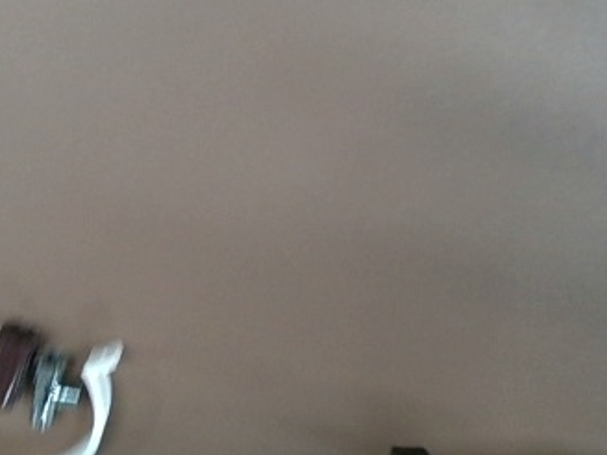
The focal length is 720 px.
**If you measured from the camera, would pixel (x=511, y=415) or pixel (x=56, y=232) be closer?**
pixel (x=56, y=232)

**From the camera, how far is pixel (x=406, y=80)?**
48.2 centimeters

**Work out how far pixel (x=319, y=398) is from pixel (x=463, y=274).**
14.4 centimeters

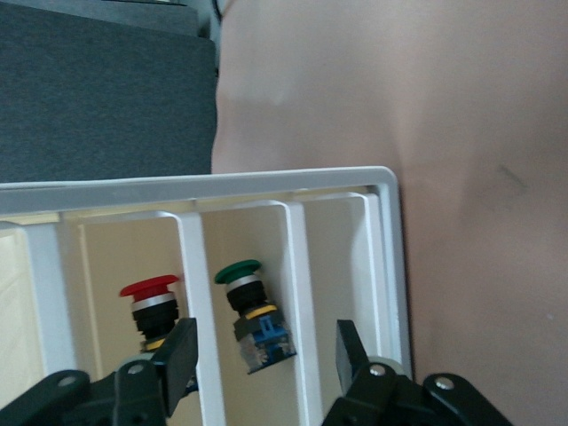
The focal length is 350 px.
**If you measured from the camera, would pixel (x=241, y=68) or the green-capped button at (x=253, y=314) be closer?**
the green-capped button at (x=253, y=314)

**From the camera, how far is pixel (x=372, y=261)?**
25.0 centimeters

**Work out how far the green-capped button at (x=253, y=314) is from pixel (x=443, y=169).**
16.3 centimeters

